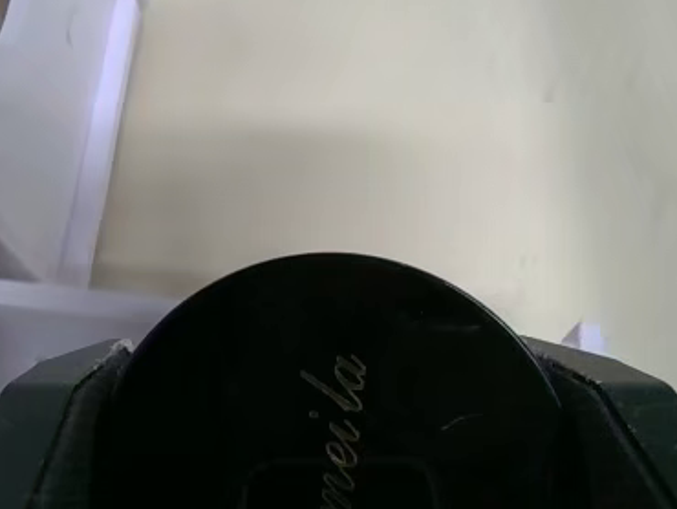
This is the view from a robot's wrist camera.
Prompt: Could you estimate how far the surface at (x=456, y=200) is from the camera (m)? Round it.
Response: roughly 0.21 metres

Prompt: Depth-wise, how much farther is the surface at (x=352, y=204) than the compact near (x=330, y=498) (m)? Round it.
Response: roughly 0.14 metres

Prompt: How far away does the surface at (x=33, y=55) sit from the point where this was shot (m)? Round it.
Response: roughly 0.17 metres

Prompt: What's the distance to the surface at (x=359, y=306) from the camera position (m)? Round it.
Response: roughly 0.08 metres

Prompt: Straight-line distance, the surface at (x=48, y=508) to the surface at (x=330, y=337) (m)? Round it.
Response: roughly 0.03 metres

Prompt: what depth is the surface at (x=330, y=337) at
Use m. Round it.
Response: roughly 0.08 metres

